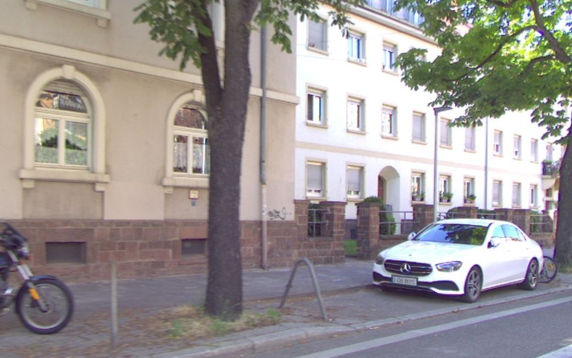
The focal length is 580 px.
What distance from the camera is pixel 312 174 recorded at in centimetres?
2474

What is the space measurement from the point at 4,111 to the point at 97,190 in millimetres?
2173

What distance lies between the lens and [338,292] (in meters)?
11.0

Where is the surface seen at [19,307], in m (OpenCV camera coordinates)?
(-3.05, 1.41, 6.28)

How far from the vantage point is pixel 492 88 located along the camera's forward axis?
17.3m

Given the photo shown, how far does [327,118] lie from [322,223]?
32.4 feet

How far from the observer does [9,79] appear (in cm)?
949

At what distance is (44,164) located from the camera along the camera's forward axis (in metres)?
10.1

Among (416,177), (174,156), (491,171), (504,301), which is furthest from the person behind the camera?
(491,171)

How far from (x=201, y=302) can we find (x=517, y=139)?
35.1 m

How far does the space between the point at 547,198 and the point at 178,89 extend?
36432 millimetres

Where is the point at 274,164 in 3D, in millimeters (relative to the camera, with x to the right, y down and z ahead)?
(-292, -334, 14216)

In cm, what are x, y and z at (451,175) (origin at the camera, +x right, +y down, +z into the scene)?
(891, -13, 3309)

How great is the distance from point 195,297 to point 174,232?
3.14 m

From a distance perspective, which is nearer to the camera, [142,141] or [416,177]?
[142,141]

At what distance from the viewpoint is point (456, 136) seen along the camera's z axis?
33216mm

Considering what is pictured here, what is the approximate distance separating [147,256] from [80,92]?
131 inches

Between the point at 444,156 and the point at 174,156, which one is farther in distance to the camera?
the point at 444,156

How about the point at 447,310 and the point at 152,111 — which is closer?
the point at 447,310

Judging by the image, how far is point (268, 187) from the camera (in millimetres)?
14028

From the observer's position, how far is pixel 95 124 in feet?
35.2

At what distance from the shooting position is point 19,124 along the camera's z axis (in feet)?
31.4

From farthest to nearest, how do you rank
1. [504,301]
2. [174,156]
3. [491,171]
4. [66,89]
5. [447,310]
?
1. [491,171]
2. [174,156]
3. [504,301]
4. [66,89]
5. [447,310]
